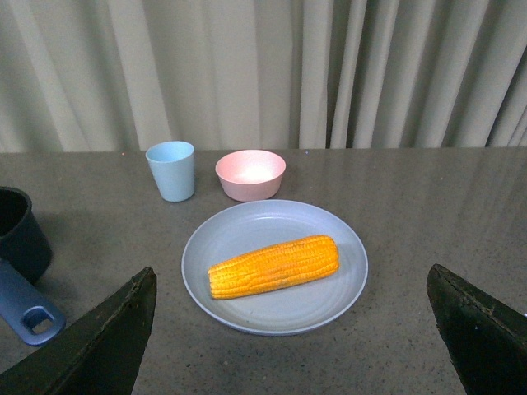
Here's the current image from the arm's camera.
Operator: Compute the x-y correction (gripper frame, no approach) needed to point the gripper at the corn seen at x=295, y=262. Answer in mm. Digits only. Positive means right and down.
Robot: (27, 175)
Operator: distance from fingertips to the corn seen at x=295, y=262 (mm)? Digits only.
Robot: 274
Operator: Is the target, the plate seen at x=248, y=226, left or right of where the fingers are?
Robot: left
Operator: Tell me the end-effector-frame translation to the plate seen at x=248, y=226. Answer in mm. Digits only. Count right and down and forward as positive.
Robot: (-32, 202, 320)
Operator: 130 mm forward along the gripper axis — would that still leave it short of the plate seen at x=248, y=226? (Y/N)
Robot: Y
